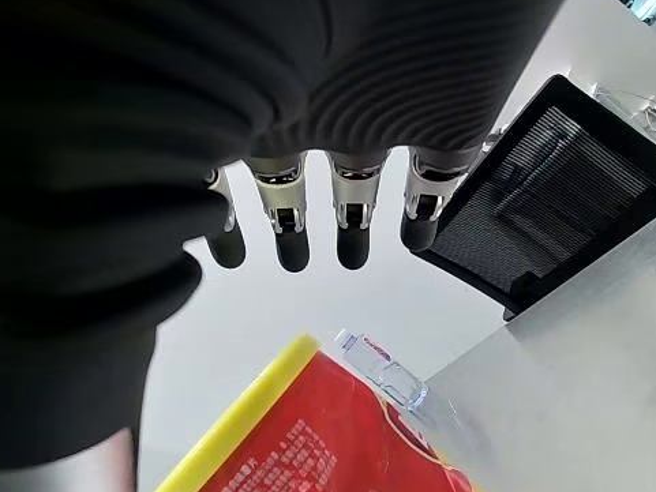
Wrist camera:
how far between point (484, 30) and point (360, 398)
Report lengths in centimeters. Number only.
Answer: 10.6
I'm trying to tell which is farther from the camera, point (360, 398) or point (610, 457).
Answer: point (610, 457)
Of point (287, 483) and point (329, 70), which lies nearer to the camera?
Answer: point (329, 70)
